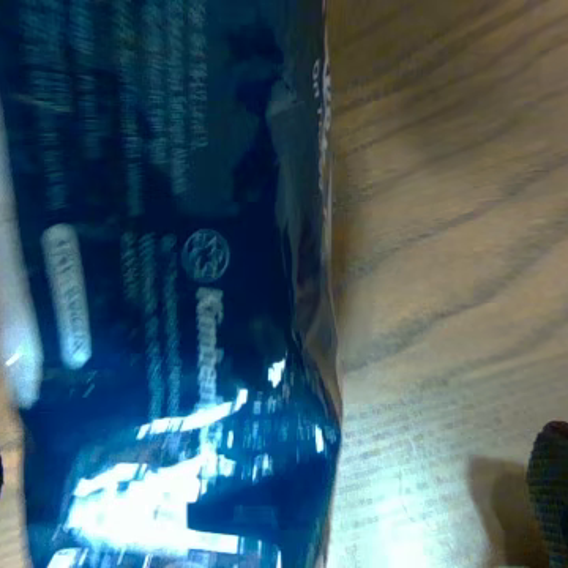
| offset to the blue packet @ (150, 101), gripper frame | 17 millimetres to the left, 64 millimetres up and 7 millimetres forward |
